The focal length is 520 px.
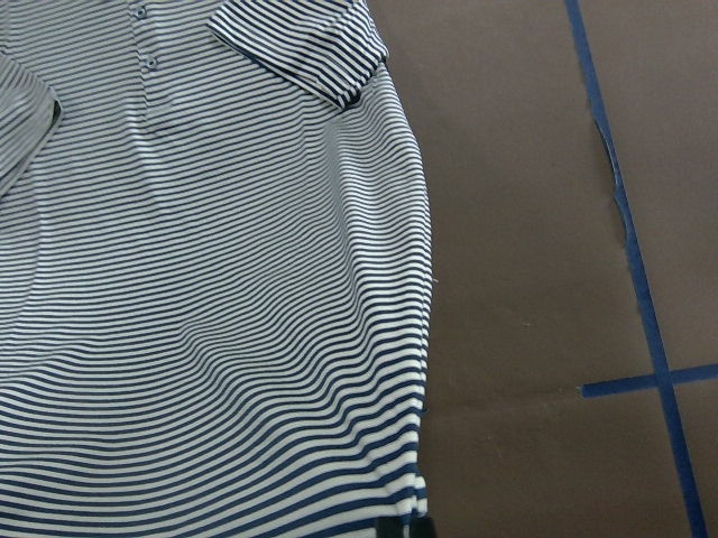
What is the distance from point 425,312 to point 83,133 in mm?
376

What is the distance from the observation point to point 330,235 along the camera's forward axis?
15.52 inches

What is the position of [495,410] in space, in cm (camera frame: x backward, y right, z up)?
(-39.6, 10.3, -11.0)

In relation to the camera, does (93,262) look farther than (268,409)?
Yes

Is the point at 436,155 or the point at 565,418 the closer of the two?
the point at 565,418

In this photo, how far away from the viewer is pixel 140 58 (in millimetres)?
482

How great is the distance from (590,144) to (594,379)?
18.2cm

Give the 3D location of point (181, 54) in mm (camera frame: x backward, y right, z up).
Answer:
(-476, -165, 196)

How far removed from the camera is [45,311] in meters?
0.426

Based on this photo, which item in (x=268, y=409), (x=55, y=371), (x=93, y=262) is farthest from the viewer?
(x=93, y=262)

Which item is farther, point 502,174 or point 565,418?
point 502,174

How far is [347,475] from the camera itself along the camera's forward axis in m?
0.239

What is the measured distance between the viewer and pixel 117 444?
0.336 meters

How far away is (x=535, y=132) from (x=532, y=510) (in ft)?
0.953

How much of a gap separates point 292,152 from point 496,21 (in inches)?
7.96

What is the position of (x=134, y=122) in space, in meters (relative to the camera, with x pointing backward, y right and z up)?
(-0.472, -0.206, 0.132)

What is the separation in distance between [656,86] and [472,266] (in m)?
0.199

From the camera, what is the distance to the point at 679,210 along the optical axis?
1.279 ft

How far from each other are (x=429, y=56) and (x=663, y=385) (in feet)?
1.038

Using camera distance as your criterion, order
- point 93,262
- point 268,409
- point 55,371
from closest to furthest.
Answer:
point 268,409
point 55,371
point 93,262

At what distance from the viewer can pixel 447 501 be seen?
395mm

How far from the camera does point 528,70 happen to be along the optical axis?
42.2 cm

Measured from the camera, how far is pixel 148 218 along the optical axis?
0.447 metres
